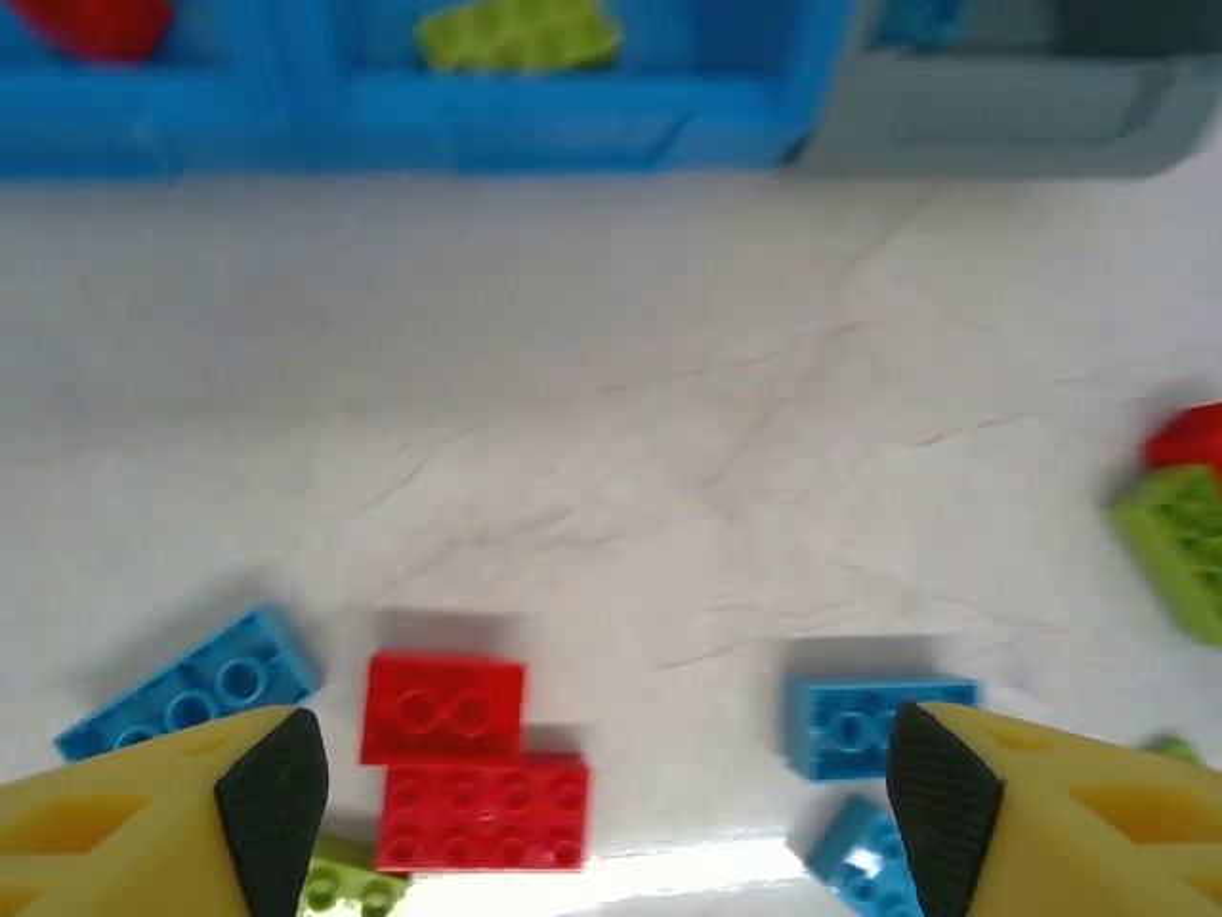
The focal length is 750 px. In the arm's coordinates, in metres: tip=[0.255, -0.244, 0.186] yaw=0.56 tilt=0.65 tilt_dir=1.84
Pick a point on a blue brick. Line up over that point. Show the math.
Blue brick: at (249, 667)
Where the gripper would land: (499, 643)
Error right in the image ~ -0.075 m
Error up in the image ~ -0.004 m
Image right, in the arm's axes = (cos(yaw), sin(yaw)) = (cos(0.56), sin(0.56)) = (0.847, 0.531)
Image up, in the arm's axes = (-sin(yaw), cos(yaw)) = (-0.531, 0.847)
Move = error right * image right + error up * image up = -0.075 * (0.847, 0.531) + (-0.004) * (-0.531, 0.847) = (-0.061, -0.043) m
Target = tip + move = (0.255, -0.244) + (-0.061, -0.043) = (0.194, -0.287) m
Distance to move = sqrt((-0.061)**2 + (-0.043)**2) = 0.075 m
Lined up before the move (within 0.02 m)? 0.075 >= 0.02, so no
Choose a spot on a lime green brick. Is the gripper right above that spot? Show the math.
Lime green brick: at (541, 37)
Where the gripper would land: (499, 643)
Error right in the image ~ 0.008 m
Error up in the image ~ 0.201 m
Image right, in the arm's axes = (cos(yaw), sin(yaw)) = (cos(0.56), sin(0.56)) = (0.847, 0.531)
Image up, in the arm's axes = (-sin(yaw), cos(yaw)) = (-0.531, 0.847)
Move = error right * image right + error up * image up = 0.008 * (0.847, 0.531) + 0.201 * (-0.531, 0.847) = (-0.100, 0.174) m
Target = tip + move = (0.255, -0.244) + (-0.100, 0.174) = (0.155, -0.070) m
Distance to move = sqrt((-0.100)**2 + 0.174**2) = 0.201 m
Lined up (within 0.02 m)? 0.201 >= 0.02, so no
